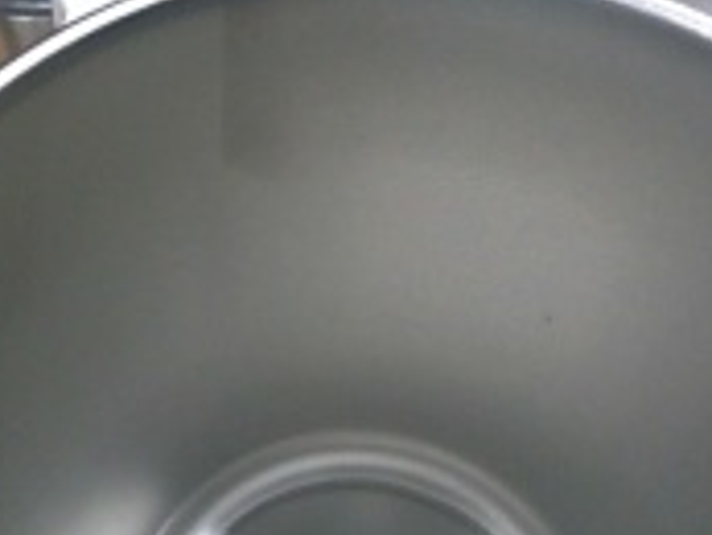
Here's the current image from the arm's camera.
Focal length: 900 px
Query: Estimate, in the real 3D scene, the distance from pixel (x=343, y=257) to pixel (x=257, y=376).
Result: About 2.0 cm
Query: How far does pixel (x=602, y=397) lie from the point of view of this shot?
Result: About 10.3 cm
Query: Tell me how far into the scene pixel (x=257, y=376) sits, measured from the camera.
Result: About 11.3 cm
